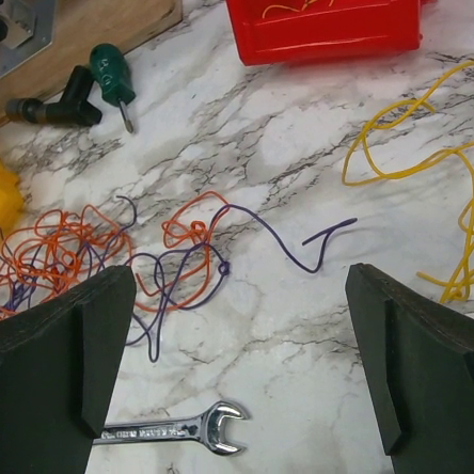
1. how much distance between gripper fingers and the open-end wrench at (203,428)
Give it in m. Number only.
0.147
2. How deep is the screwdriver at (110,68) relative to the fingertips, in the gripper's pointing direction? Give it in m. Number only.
0.264
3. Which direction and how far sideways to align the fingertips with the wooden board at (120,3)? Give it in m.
left 0.132
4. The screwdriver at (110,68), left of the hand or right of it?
left
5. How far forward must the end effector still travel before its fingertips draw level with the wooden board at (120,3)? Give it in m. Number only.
0.367
